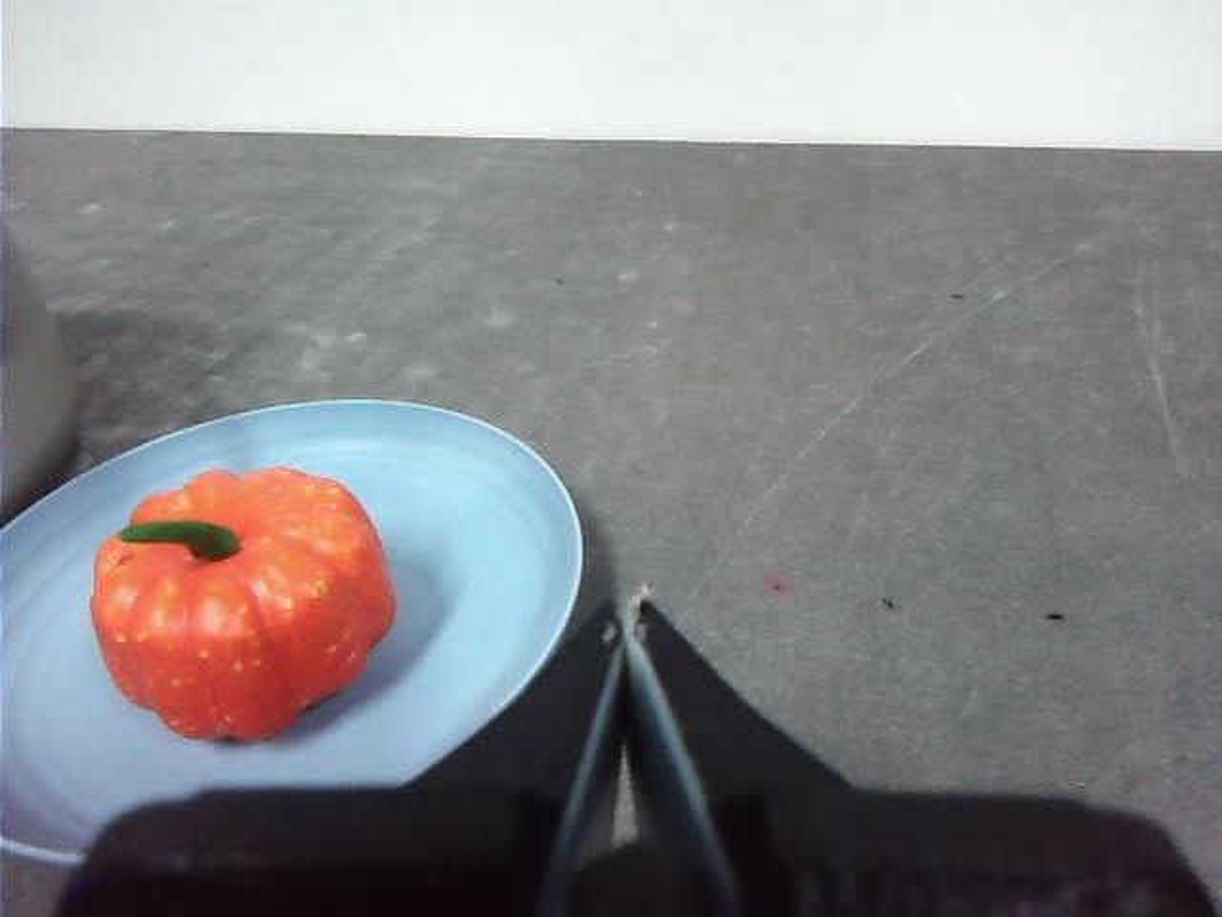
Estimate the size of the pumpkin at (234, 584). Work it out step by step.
Physical span ~ 7.7 cm
Edges: (189, 481), (294, 718)
Span in the image = sqrt((294 - 189)**2 + (718 - 481)**2) = 259 px
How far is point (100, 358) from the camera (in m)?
0.44
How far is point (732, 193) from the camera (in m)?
0.62
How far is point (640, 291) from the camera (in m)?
0.49
